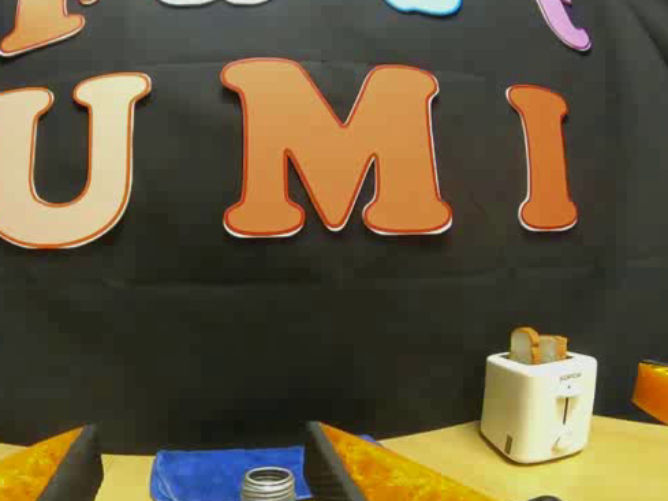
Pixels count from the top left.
Prompt: How far back from the lens is the white toaster at (x=537, y=402), in cm?
Response: 49.4

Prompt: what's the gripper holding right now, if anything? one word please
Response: nothing

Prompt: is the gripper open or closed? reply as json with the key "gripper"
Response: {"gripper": "open"}

Prompt: Under 27 cm from the camera, the spot at pixel (x=211, y=154)?
Response: no

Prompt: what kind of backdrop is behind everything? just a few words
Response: black fabric with big cutout letters

Prompt: How long would a straight line from the white toaster at (x=537, y=402) to the folded blue cloth at (x=215, y=474) be, in cm?
Response: 42.4

